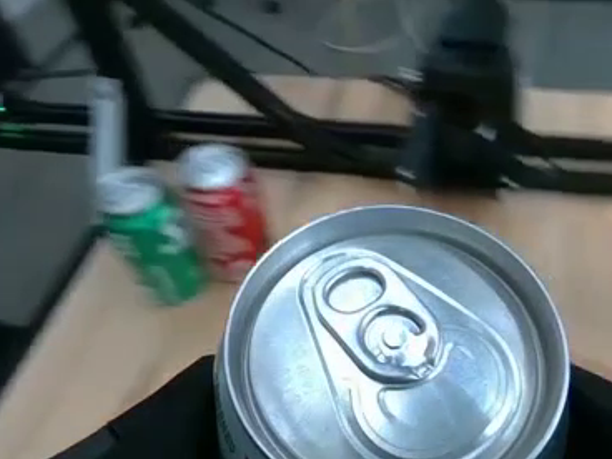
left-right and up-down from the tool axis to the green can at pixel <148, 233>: Move 7 inches left and 2 inches down.
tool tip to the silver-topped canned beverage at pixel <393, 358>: 1 inch.
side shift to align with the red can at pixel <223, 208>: Left: 4 inches.
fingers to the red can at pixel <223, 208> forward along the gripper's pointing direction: 13 inches.
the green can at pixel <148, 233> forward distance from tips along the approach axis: 13 inches.
